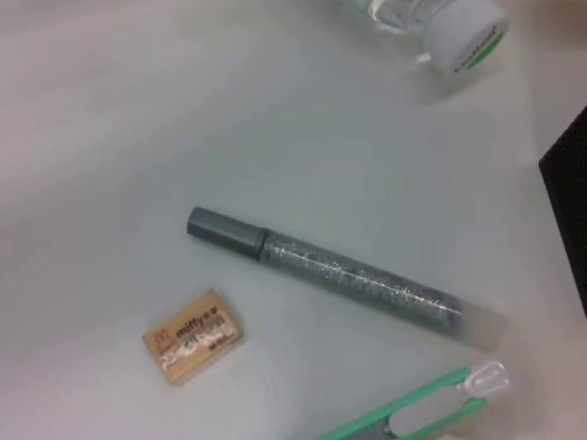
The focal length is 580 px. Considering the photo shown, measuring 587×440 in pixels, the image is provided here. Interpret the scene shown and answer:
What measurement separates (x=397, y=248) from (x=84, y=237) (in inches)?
5.17

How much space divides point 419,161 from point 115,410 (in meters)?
0.160

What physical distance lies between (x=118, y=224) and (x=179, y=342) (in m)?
0.061

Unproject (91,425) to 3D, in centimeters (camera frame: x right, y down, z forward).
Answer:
(-7.5, 7.6, 21.8)

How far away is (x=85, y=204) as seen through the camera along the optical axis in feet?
0.820

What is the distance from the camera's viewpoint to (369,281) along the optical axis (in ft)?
0.737

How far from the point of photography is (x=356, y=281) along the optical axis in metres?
0.225

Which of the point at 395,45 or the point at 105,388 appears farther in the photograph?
the point at 395,45

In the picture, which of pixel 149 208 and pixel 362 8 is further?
pixel 362 8

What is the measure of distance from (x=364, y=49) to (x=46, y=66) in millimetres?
151

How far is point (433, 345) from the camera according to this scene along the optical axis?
0.226m

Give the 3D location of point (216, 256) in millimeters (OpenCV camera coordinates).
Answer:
(-32, 15, 240)

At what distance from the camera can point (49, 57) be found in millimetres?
278

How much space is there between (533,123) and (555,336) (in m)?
0.095

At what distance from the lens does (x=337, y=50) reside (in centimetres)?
27.6

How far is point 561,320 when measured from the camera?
228 mm

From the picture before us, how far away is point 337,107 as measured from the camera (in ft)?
0.870

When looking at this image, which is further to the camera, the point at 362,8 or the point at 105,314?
the point at 362,8

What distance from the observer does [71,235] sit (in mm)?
245

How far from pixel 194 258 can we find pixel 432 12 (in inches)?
5.65

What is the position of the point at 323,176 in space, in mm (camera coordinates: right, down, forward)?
(13, -19, 253)
